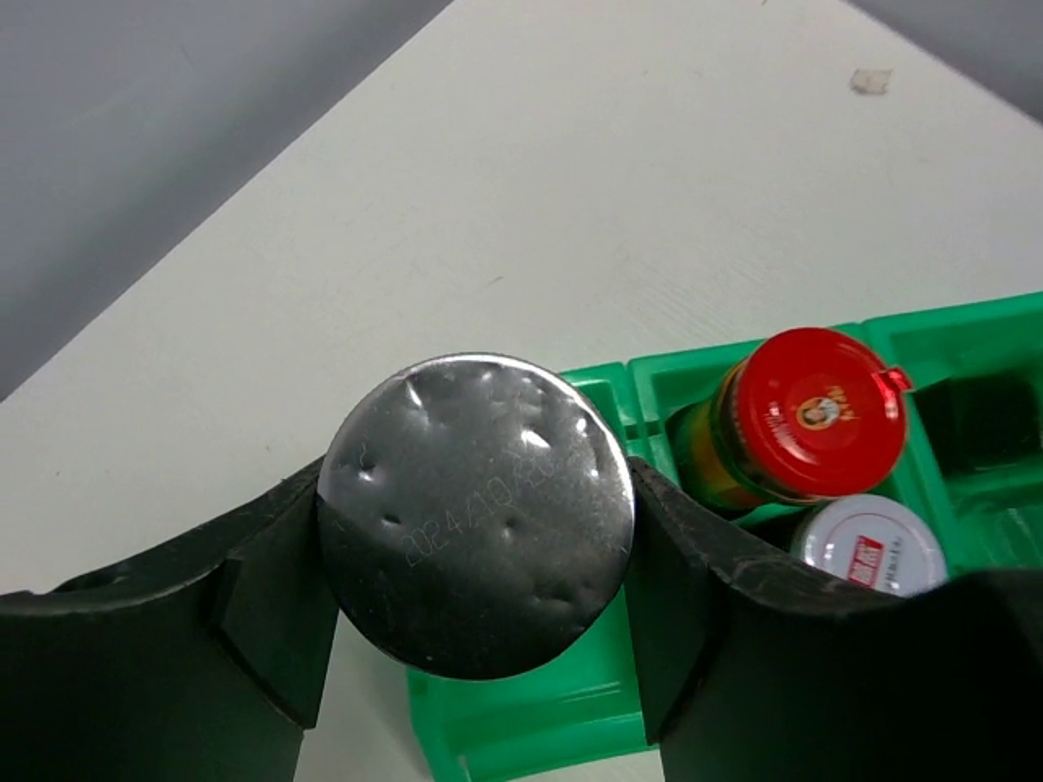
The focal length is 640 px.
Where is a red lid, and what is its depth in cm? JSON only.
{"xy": [820, 408], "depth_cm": 23.7}
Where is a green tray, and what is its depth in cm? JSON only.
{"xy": [571, 712], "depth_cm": 30.7}
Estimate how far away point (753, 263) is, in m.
0.408
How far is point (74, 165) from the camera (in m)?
0.349
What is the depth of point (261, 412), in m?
0.371
